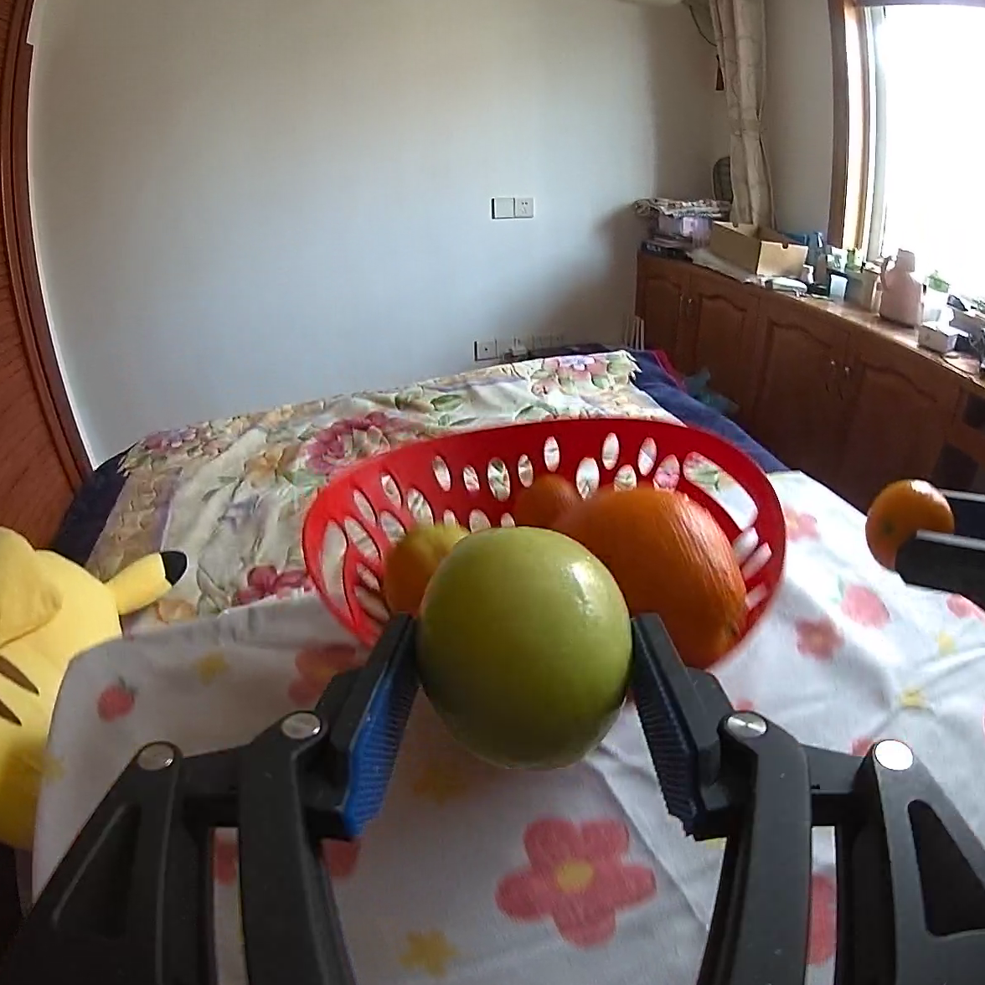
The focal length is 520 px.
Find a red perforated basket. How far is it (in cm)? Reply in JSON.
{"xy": [469, 477], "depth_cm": 35.6}
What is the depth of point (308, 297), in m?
1.73
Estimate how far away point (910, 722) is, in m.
0.23
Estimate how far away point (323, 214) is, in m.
1.58
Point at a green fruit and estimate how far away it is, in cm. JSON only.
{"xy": [524, 624], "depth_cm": 9.6}
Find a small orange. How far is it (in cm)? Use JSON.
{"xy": [910, 507], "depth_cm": 14.1}
